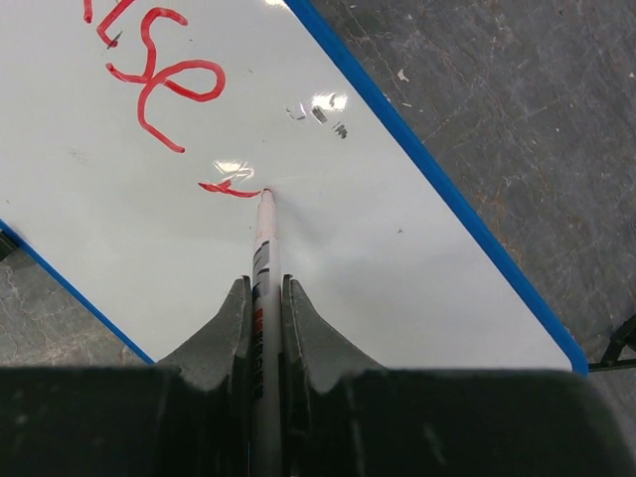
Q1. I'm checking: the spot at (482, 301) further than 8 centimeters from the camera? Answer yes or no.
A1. yes

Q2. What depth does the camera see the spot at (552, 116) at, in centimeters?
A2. 39.1 centimeters

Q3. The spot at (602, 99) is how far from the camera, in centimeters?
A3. 40.9 centimeters

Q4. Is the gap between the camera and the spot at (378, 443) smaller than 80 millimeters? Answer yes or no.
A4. yes

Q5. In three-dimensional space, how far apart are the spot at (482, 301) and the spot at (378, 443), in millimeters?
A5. 169 millimeters

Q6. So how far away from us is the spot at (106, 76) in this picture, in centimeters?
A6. 17.3 centimeters

